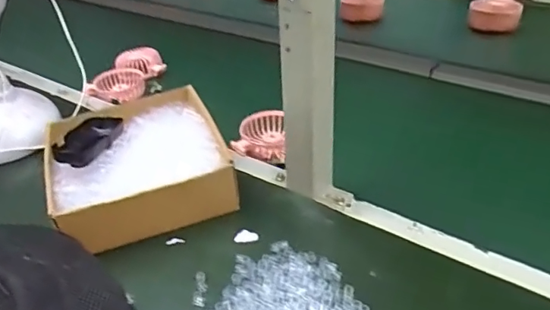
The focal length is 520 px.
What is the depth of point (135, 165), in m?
0.61
